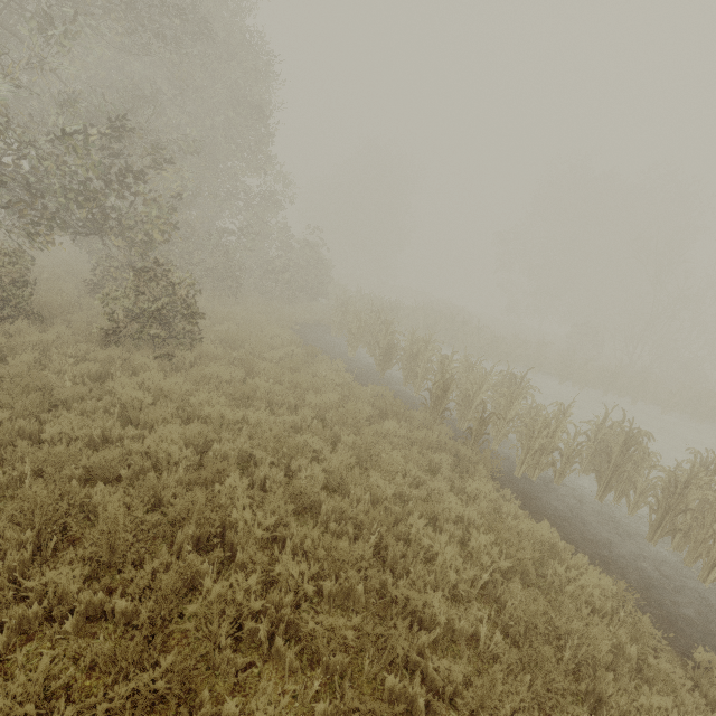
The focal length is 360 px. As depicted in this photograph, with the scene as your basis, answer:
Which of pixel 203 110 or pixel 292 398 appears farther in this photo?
pixel 203 110

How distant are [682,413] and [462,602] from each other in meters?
22.4

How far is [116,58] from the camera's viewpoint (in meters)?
12.6

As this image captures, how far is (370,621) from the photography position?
13.1 ft

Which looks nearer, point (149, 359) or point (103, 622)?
point (103, 622)

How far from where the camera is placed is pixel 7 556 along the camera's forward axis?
338cm

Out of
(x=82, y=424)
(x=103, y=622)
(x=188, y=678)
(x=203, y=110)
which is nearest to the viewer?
(x=188, y=678)

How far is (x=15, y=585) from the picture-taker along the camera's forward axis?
332cm

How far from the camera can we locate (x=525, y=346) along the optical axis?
20938mm

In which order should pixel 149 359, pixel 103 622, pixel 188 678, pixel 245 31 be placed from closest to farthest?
pixel 188 678 < pixel 103 622 < pixel 149 359 < pixel 245 31

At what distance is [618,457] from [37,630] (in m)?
9.60

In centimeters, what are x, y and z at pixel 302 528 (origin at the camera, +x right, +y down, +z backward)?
(-74, 227, -477)

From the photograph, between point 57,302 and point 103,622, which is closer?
point 103,622

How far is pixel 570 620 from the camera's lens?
4316 millimetres

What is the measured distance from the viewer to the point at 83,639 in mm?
3205

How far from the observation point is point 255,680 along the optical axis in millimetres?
3221

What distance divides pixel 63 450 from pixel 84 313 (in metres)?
7.70

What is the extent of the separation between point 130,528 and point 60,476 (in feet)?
4.48

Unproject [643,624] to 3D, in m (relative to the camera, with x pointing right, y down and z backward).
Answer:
(3.54, 3.30, -4.43)

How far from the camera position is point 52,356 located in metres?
7.62
